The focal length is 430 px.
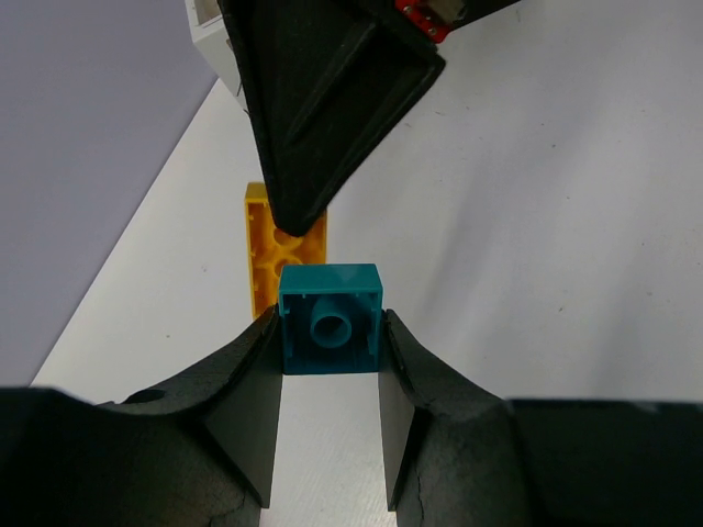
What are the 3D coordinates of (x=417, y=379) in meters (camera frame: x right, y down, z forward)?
(0.014, 0.023, 0.087)

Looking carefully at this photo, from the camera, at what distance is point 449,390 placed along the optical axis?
0.264 ft

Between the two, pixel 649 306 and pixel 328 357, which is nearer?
pixel 328 357

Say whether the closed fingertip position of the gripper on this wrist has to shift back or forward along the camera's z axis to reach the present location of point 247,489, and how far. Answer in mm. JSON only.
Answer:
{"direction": "back", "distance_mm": 58}

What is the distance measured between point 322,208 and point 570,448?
0.448ft

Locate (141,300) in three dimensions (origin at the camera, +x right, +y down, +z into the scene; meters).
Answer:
(-0.242, 0.039, 0.496)

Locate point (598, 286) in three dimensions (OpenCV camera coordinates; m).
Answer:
(0.208, 0.017, 0.358)

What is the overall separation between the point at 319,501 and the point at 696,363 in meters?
0.316

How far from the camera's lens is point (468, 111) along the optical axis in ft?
1.498

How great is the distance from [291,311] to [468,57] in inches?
17.93

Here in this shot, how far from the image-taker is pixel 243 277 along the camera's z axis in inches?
18.33

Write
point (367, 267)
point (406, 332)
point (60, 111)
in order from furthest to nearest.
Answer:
point (60, 111)
point (367, 267)
point (406, 332)

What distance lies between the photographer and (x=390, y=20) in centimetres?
12.2

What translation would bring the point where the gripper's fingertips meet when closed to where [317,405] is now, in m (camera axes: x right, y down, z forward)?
(-0.023, 0.109, 0.242)

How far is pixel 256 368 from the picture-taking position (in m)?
0.098

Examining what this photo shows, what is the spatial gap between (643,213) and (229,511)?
0.409 meters

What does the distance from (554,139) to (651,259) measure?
14.3cm

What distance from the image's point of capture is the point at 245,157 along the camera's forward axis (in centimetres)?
52.8

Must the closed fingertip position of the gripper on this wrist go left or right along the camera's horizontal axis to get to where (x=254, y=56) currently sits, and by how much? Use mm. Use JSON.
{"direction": "left", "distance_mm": 23}

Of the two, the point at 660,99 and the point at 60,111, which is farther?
the point at 60,111

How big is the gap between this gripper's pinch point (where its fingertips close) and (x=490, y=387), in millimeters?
252

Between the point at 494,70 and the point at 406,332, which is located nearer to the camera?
the point at 406,332

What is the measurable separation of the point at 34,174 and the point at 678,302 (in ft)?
1.998

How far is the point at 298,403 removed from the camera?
398 millimetres

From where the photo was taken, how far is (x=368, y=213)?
0.448m

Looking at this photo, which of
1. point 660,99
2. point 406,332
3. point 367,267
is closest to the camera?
point 406,332

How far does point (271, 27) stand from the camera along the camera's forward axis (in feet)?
0.421
